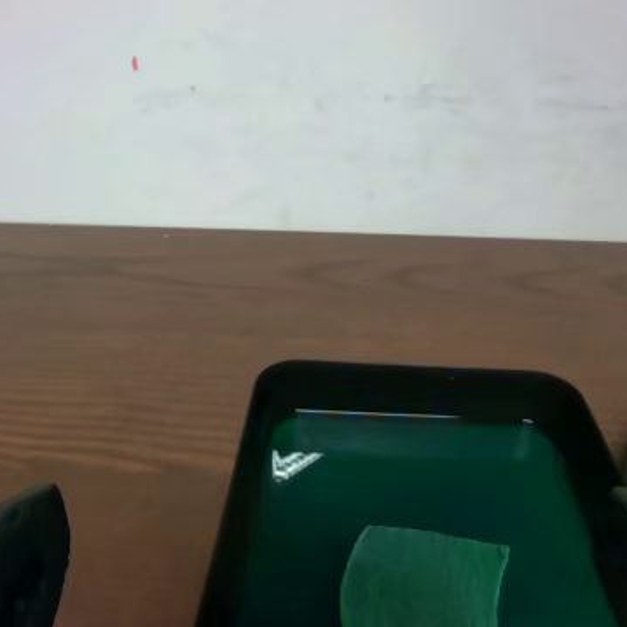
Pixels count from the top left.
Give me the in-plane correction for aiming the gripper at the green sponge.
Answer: 0.038 m to the right / 0.129 m down
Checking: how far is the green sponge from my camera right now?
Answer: 0.235 m
